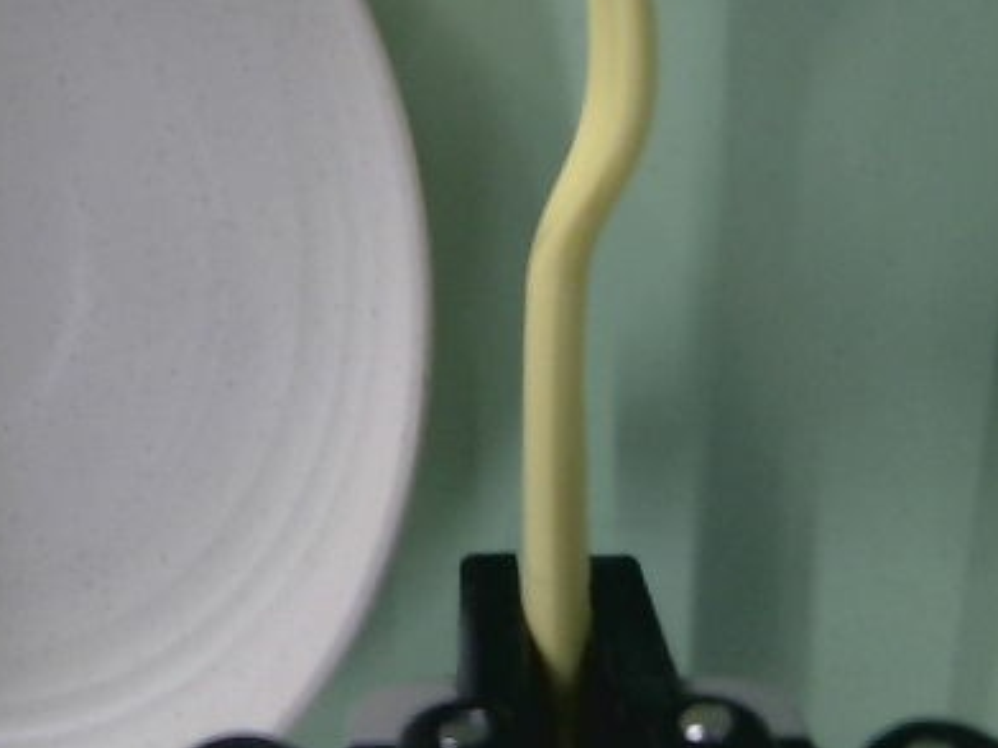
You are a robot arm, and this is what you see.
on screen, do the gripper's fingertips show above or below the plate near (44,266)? below
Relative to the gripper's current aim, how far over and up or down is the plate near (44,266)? left by 7.7 centimetres, up by 4.6 centimetres
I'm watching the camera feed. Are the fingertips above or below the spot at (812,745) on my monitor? above
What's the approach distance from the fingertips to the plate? 2.8 centimetres
